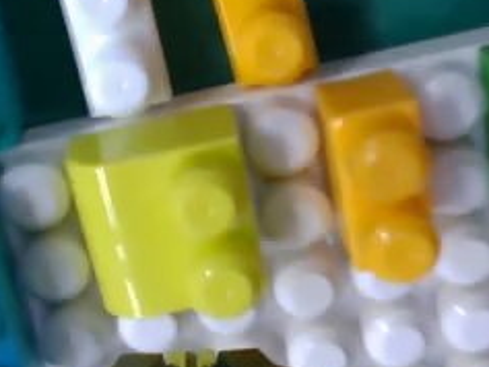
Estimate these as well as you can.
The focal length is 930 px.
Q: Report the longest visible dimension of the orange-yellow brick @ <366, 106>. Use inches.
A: 3.0 in
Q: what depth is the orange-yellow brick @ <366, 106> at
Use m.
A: 0.324 m
